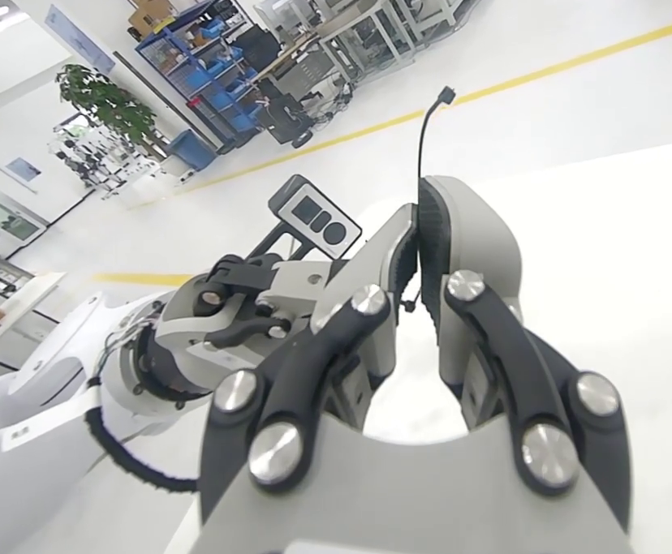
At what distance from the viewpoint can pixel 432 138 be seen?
7.103 ft

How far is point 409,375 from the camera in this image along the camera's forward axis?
0.418 metres

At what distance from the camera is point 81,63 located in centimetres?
485.7

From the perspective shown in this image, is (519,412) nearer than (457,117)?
Yes

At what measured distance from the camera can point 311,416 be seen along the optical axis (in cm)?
7.4

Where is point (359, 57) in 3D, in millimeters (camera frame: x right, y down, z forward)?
(234, -2522, 3795)

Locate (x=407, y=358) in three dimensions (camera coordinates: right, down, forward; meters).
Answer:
(0.084, 0.089, 0.432)

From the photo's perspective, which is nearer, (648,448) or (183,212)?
(648,448)

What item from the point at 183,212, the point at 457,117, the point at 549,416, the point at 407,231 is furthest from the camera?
the point at 183,212

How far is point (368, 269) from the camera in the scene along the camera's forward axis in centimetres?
10.1

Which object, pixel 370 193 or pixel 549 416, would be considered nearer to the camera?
pixel 549 416

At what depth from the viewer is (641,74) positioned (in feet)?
4.174

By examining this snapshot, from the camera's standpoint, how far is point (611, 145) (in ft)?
3.962

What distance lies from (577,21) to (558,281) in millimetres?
2630

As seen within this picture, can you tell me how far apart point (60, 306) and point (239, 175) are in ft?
7.026

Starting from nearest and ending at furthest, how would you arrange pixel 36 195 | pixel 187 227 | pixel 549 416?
pixel 549 416 < pixel 187 227 < pixel 36 195

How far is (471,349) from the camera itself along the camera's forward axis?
0.085 metres

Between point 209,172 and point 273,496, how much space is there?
5.612 metres

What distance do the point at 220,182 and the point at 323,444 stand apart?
15.994ft

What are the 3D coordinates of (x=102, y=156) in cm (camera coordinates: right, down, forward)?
(-351.3, -197.0, 628.3)

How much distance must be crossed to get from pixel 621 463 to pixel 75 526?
251.2 cm

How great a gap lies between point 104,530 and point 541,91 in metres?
2.870

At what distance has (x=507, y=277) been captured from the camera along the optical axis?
94mm
